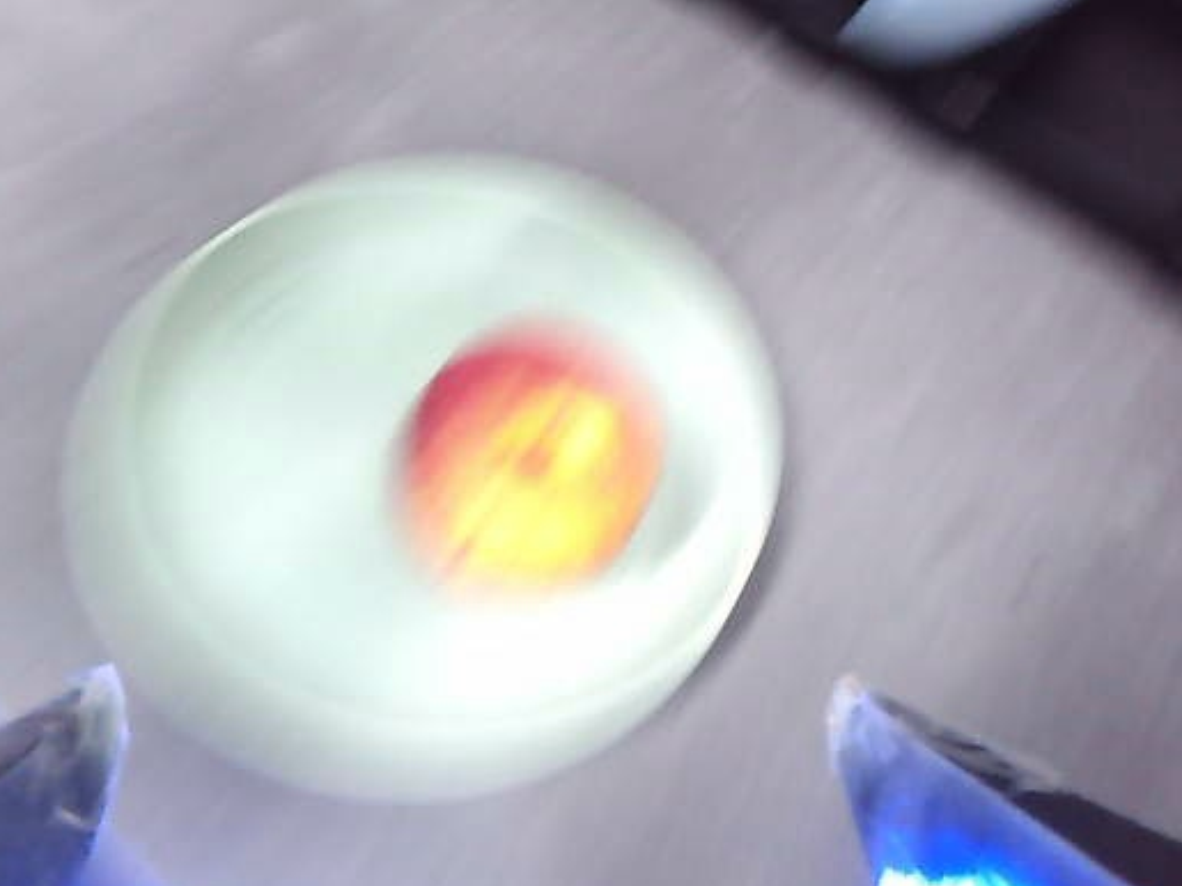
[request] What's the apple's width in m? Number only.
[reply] 0.064
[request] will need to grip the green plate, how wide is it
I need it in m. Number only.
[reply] 0.231
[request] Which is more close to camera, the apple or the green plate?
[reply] apple
